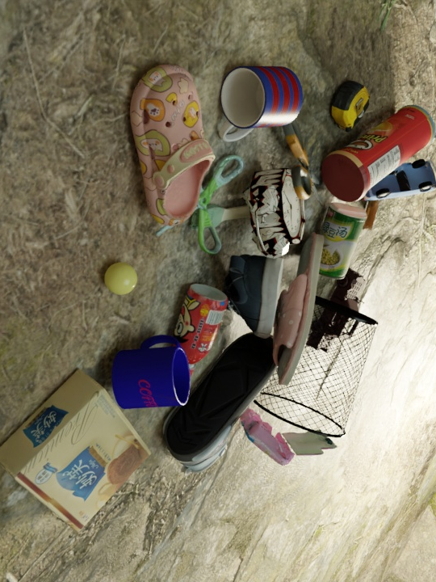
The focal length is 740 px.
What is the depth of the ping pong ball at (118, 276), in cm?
91.6
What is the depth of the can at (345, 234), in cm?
127.8
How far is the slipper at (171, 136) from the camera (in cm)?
86.2
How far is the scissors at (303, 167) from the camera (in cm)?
109.4
